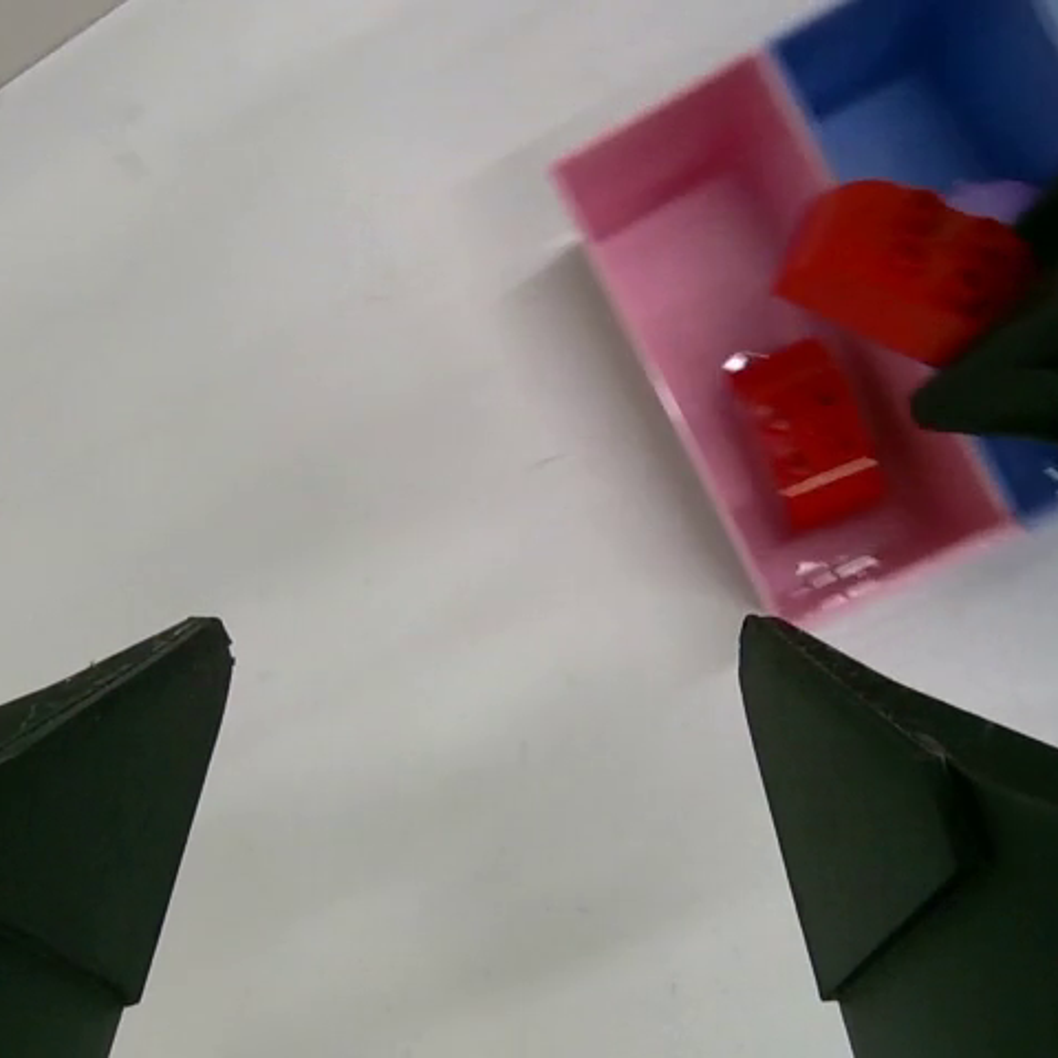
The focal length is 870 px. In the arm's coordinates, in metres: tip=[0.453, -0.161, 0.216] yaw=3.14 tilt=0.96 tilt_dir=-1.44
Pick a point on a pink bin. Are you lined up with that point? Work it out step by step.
Pink bin: pixel (668, 232)
Where the gripper would land if it went straight down: (594, 610)
Gap right in the picture: about 0.033 m
Gap up in the picture: about 0.146 m
Picture right, in the arm's axes = (cos(yaw), sin(yaw)) = (cos(3.14), sin(3.14)) = (-1.000, 0.002)
Picture up, in the arm's axes = (-sin(yaw), cos(yaw)) = (-0.002, -1.000)
Move = gap right * picture right + gap up * picture up = 0.033 * (-1.000, 0.002) + 0.146 * (-0.002, -1.000) = (-0.033, -0.146) m
New position = tip + move = (0.453, -0.161) + (-0.033, -0.146) = (0.420, -0.307) m
Length of the move = sqrt((-0.033)^2 + (-0.146)^2) = 0.150 m
Lined up (within 0.02 m)? 0.150 >= 0.02, so no
